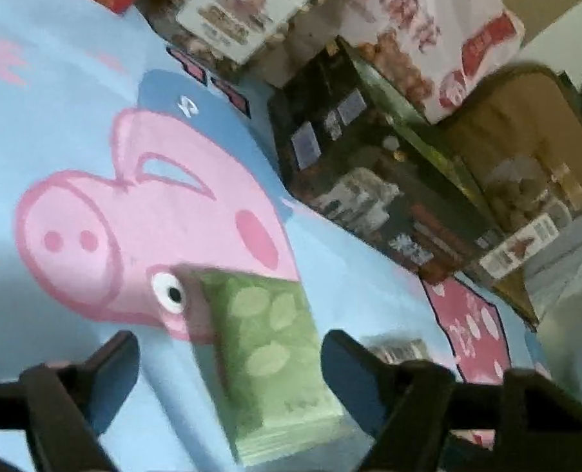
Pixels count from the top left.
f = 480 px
How much distance separates the camera from point (0, 357)? Roughly is fine. Use a full sentence. The range from the camera to point (0, 357) is 13 centimetres.
What's the depth of point (535, 456) in this frame? Roughly is fine. Use a full sentence. The depth of point (535, 456) is 6 centimetres.
What's the range from the camera to point (452, 232)? Roughly is fine. Use a full sentence. From the viewpoint of this photo, point (452, 232) is 37 centimetres away.
Camera distance of point (211, 366)? Roughly is fine. Use a full sentence. Relative to the camera, point (211, 366) sits at a depth of 19 centimetres.
